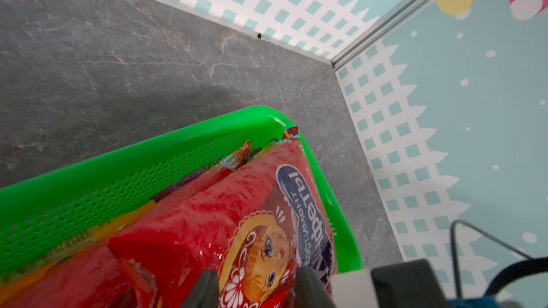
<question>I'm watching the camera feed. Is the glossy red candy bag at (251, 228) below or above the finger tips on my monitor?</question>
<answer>above</answer>
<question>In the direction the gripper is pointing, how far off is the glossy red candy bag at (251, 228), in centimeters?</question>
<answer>4.7 centimeters</answer>
